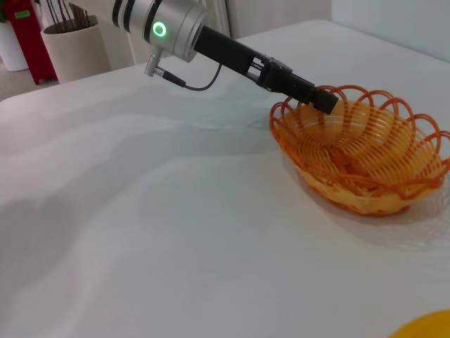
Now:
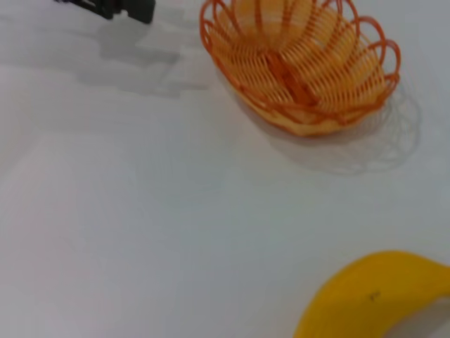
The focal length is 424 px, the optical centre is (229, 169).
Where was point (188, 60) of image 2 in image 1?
[257, 153]
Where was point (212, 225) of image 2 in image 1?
[274, 288]
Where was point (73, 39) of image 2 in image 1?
[160, 137]
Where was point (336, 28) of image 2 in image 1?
[394, 126]
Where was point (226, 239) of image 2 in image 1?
[288, 302]
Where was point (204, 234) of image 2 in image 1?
[267, 296]
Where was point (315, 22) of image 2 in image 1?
[374, 122]
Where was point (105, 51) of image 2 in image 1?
[186, 146]
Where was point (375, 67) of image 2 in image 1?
[433, 155]
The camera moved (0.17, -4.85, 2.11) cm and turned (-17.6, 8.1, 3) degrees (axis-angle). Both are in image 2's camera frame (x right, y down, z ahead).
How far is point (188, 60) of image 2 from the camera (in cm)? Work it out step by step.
Match in image 1: (257, 153)
Lens distortion: small
Without the rotation = (257, 153) rotated by (17.6, -8.1, -3) degrees = (192, 16)
Disparity in y = 16 - 60 = -44 px
Pixels from centre = 16 - 169 = -153 px
Depth = (focal length * move down - pixels from centre * move ahead) / disparity = (424 * (-4.85) - (-153) * 2.11) / (-44) = (-2056.4 - (-322.83)) / (-44) = -1733.57 / (-44) = 39.4 cm
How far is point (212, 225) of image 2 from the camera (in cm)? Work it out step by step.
Match in image 1: (274, 288)
Lens distortion: small
Without the rotation = (274, 288) rotated by (17.6, -8.1, -3) degrees = (215, 154)
Disparity in y = 154 - 225 = -71 px
Pixels from centre = 154 - 169 = -15 px
Depth = (focal length * move down - pixels from centre * move ahead) / disparity = (424 * (-4.85) - (-15) * 2.11) / (-71) = (-2056.4 - (-31.65)) / (-71) = -2024.75 / (-71) = 28.5 cm
